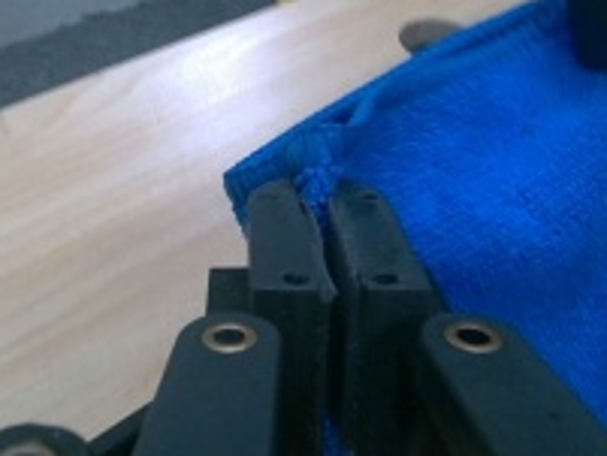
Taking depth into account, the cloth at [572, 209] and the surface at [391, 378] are 76mm apart.
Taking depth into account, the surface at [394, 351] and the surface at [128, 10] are 1507mm apart.
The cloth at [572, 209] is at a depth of 137mm.
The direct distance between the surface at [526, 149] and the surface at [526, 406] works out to 80mm.
